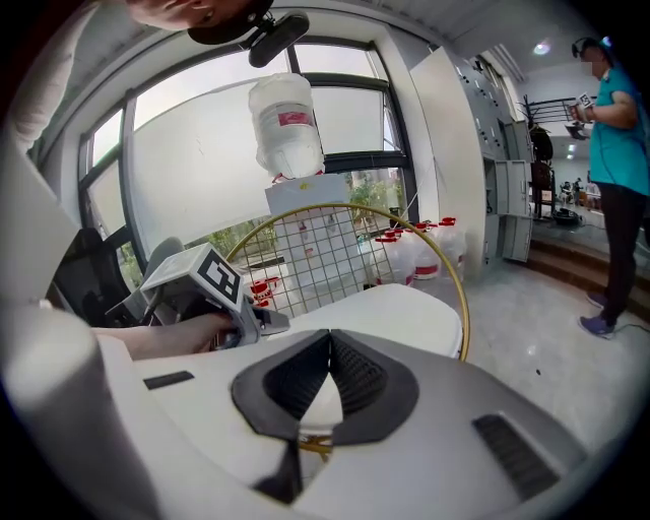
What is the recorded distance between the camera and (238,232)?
116.4 cm

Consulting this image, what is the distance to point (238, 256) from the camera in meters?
1.19

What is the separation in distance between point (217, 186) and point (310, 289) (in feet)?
3.71

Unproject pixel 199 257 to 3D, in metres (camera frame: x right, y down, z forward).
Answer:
(-0.120, -0.001, 0.121)

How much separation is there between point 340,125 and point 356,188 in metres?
0.59

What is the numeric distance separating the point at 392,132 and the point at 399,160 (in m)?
0.33

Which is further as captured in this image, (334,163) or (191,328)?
(334,163)

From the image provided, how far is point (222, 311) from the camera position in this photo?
14.2 cm

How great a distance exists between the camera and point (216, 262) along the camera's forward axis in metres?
0.14

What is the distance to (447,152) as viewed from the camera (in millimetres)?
822

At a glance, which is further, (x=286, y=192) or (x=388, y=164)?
(x=388, y=164)

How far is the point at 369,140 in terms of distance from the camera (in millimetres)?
1224

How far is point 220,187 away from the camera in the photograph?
1.00m

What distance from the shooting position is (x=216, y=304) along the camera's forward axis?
0.12m

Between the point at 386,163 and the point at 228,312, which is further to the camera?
the point at 386,163

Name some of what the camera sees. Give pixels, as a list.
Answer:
- person [608,153]

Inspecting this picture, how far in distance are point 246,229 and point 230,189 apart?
34.3 cm

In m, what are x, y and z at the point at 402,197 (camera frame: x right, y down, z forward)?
(0.771, -0.624, 1.415)
